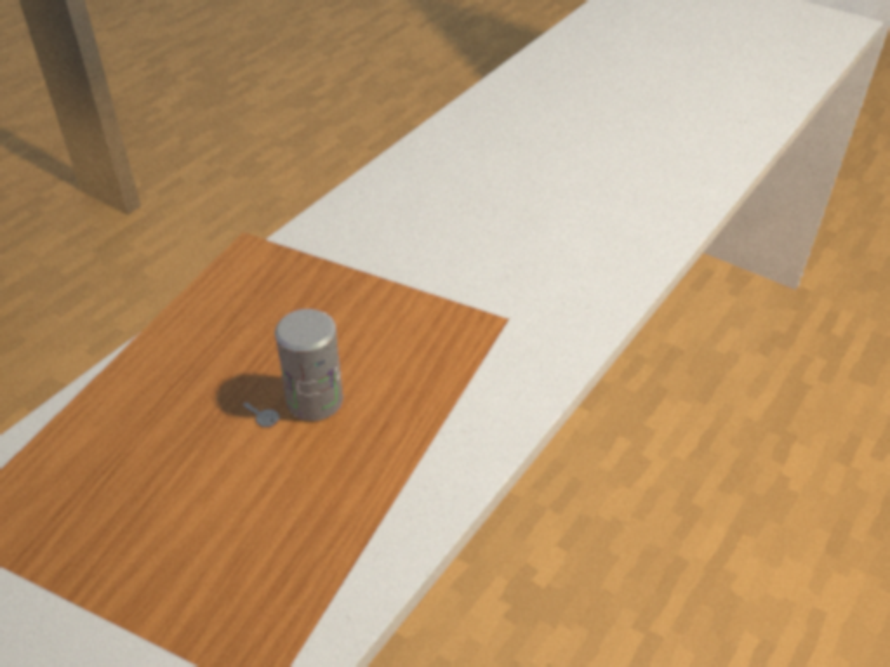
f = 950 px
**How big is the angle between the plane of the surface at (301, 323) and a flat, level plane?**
0 deg

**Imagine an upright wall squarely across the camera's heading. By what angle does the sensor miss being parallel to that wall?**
44 deg

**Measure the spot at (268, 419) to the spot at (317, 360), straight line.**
117 millimetres

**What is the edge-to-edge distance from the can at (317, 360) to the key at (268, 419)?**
13 millimetres

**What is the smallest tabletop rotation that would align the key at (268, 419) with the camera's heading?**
53 deg

